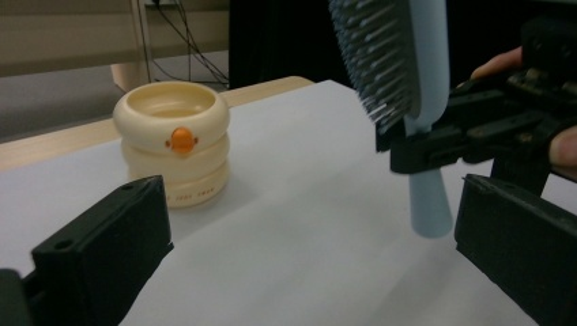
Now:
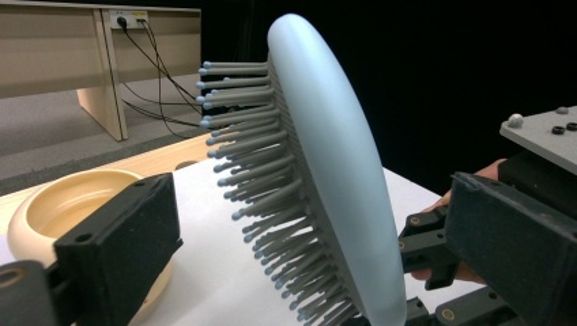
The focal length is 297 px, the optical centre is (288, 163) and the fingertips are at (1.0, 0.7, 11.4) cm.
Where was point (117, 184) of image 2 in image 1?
[189, 98]
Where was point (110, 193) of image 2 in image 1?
[186, 105]
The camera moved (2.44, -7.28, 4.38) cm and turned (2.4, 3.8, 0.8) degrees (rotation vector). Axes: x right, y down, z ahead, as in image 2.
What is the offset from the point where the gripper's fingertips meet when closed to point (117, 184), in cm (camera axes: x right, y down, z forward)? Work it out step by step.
In image 1: (189, 98)
Lens distortion: small
With the camera's turn undone = (189, 98) rotated by (-2.4, -3.8, -0.8) degrees = (167, 111)
Disparity in y = 111 − 184 = -73 px
Pixels from centre = 111 − 163 = -52 px
Depth = (focal length × move down − pixels from centre × move ahead) / disparity = (297 × (-7.28) − (-52) × 4.38) / (-73) = (-2162.16 − (-227.76)) / (-73) = -1934.4 / (-73) = 26.5 cm
Right of the camera ≈ -15.5 cm
Down from the camera ≈ 1.9 cm
Offset = (right, down, depth) − fingertips = (-15.5, 1.9, 26.5) − (1.0, 0.7, 11.4) = (-16.5, 1.2, 15.1) cm
Would closing now pinch that exact spot? no
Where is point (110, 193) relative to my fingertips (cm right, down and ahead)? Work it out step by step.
In image 1: (186, 105)
Lens distortion: small
With the camera's turn undone = (186, 105) rotated by (-2.4, -3.8, -0.8) degrees = (164, 118)
Disparity in y = 118 − 193 = -75 px
Pixels from centre = 118 − 163 = -45 px
Depth = (focal length × move down − pixels from centre × move ahead) / disparity = (297 × (-7.28) − (-45) × 4.38) / (-75) = (-2162.16 − (-197.1)) / (-75) = -1965.06 / (-75) = 26.2 cm
Right of the camera ≈ -15.9 cm
Down from the camera ≈ 2.7 cm
Offset = (right, down, depth) − fingertips = (-15.9, 2.7, 26.2) − (1.0, 0.7, 11.4) = (-16.9, 2.0, 14.8) cm
Would closing now pinch that exact spot? no
